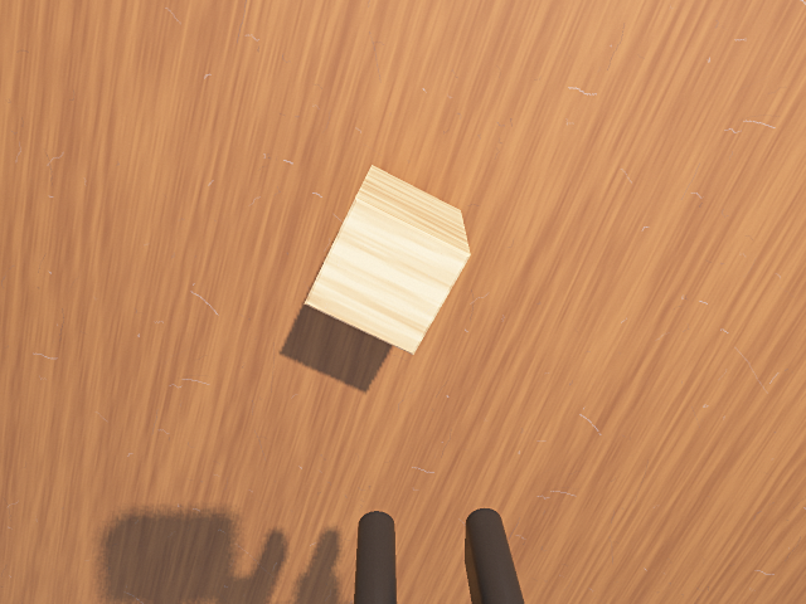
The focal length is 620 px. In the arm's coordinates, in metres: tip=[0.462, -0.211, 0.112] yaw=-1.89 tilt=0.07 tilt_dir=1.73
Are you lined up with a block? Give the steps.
Block: at (392, 262)
Where the gripper would land: (428, 287)
Gap right in the image ~ -0.015 m
Gap up in the image ~ 0.040 m
Image right, in the arm's axes = (cos(yaw), sin(yaw)) = (cos(-1.89), sin(-1.89)) = (-0.314, -0.949)
Image up, in the arm's axes = (-sin(yaw), cos(yaw)) = (0.949, -0.314)
Move = gap right * image right + gap up * image up = -0.015 * (-0.314, -0.949) + 0.040 * (0.949, -0.314) = (0.043, 0.002) m
Target = tip + move = (0.462, -0.211) + (0.043, 0.002) = (0.505, -0.209) m
Length of the move = sqrt(0.043**2 + 0.002**2) = 0.043 m
Lined up (within 0.02 m)? 0.043 >= 0.02, so no
